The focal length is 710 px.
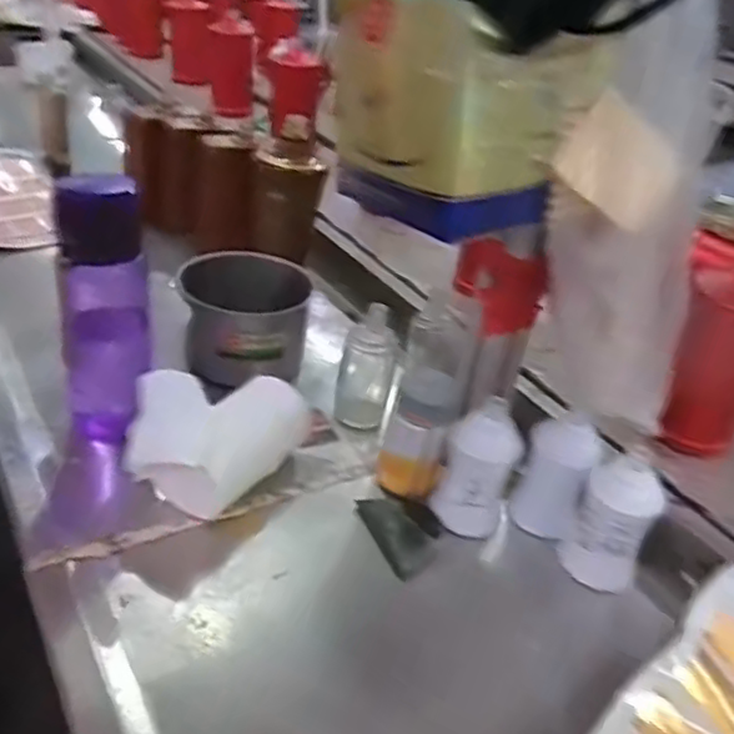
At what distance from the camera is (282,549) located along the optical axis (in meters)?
0.56

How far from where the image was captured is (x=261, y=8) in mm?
1771

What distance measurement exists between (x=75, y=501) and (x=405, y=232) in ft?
1.78

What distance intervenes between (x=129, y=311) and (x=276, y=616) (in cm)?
27.0

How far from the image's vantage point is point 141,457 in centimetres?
55.9

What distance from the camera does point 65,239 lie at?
535 mm

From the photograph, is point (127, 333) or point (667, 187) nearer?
point (667, 187)

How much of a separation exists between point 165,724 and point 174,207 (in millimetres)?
708

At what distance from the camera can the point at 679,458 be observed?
0.69m

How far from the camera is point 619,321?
502 mm

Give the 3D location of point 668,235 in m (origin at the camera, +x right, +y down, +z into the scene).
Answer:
(0.197, -0.086, 0.465)

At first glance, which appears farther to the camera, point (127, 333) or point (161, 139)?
point (161, 139)

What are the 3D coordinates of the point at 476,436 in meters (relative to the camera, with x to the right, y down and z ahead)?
(0.089, 0.056, 0.579)

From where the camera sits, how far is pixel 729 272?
654mm

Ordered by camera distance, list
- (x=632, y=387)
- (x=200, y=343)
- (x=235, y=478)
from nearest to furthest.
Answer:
1. (x=632, y=387)
2. (x=235, y=478)
3. (x=200, y=343)

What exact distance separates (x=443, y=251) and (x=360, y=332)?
1.028 feet

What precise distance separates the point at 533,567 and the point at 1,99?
5.051ft

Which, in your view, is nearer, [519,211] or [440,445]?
[519,211]

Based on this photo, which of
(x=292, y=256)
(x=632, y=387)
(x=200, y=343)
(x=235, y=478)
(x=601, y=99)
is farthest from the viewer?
(x=292, y=256)

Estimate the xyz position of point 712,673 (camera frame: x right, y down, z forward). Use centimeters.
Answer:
(21.1, 18.8, 43.8)

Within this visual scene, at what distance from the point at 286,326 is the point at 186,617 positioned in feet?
1.01

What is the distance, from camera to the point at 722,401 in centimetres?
67.6

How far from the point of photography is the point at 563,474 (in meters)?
0.58
